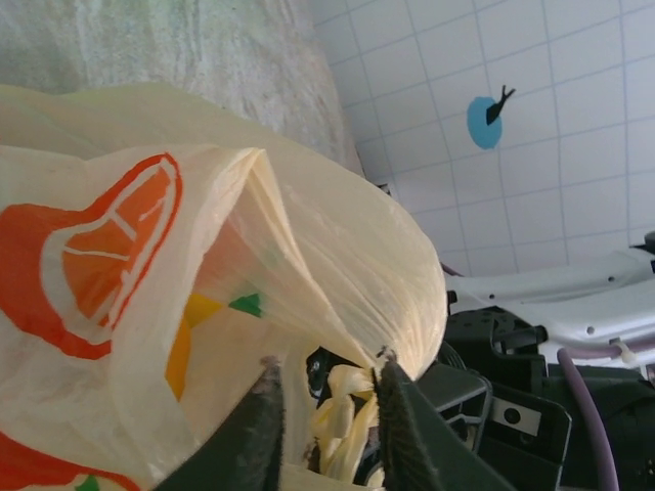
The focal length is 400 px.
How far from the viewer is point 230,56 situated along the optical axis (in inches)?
15.52

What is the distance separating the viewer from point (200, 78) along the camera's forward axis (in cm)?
35.4

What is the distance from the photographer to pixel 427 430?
64 mm

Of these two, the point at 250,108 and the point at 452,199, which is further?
the point at 452,199

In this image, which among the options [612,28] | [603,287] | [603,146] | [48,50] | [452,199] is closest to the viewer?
[48,50]

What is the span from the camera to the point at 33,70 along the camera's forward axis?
0.773ft

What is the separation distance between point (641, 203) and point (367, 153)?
0.434m

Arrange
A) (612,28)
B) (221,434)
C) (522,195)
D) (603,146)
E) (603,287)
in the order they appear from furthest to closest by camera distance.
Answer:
1. (522,195)
2. (603,146)
3. (612,28)
4. (603,287)
5. (221,434)

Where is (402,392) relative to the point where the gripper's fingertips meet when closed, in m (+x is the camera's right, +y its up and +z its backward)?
(0.013, 0.006, 0.020)

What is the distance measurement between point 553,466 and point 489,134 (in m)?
0.575

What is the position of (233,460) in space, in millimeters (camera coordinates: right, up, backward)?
(-13, -30, -57)

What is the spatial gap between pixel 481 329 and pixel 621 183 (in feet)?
1.616

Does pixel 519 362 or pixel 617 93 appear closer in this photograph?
pixel 519 362

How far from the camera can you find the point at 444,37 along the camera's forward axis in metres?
0.585

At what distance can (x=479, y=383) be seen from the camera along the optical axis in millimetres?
148

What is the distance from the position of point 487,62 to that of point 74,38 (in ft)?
1.745

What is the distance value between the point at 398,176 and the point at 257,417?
2.264 feet

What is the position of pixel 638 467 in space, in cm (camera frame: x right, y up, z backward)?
(14.6, -10.3, -18.7)

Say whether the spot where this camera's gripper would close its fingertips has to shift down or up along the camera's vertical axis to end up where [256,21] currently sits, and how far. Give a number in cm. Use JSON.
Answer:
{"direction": "up", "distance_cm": 28.2}

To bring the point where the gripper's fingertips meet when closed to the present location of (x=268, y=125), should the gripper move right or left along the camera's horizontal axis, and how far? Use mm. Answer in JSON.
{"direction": "left", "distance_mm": 64}

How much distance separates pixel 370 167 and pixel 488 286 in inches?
15.40

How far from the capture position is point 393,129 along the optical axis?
26.89 inches

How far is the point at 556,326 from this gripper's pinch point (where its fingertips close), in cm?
25.4

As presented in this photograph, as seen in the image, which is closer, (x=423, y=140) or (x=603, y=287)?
(x=603, y=287)

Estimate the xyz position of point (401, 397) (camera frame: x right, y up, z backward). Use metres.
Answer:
(0.014, -0.028, -0.074)

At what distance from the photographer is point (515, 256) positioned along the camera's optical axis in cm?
72.5

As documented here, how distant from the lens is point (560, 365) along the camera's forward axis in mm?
238
